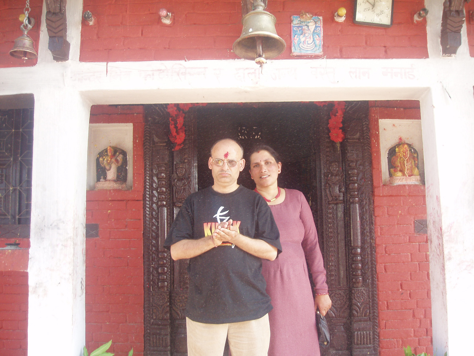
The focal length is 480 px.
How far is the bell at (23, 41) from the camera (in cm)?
221.5
